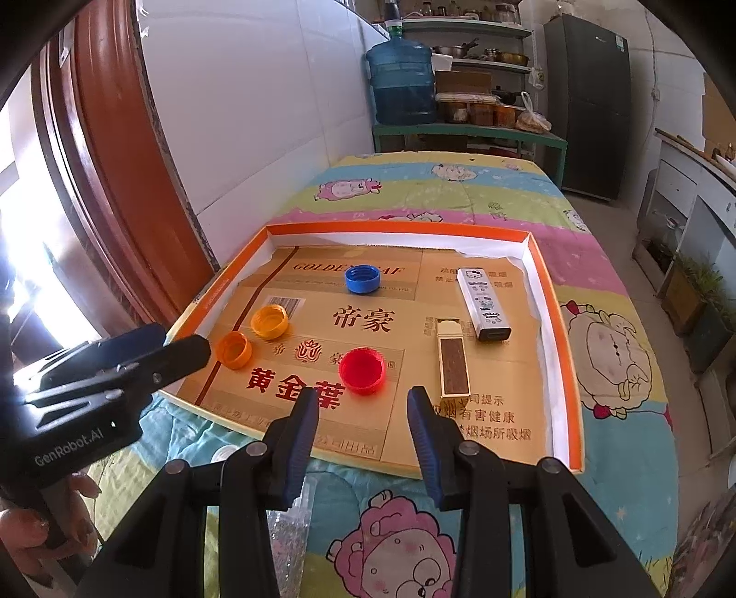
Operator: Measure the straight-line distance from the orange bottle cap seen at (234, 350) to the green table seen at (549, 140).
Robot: 123.6 centimeters
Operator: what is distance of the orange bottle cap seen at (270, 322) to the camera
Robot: 22.6 centimeters
